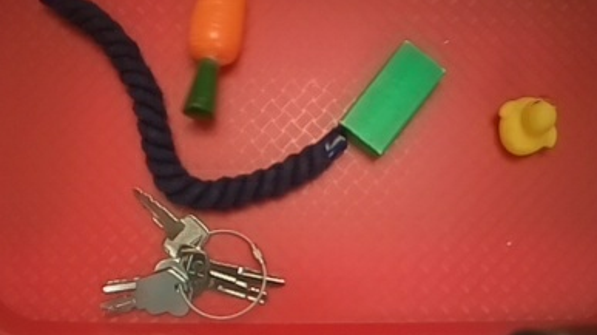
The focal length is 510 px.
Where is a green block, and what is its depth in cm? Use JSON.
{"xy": [394, 99], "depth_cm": 27.8}
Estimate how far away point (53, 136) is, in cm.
28.4
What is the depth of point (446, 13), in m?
0.295
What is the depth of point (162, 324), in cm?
27.5
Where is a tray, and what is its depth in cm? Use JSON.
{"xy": [303, 332], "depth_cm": 27.3}
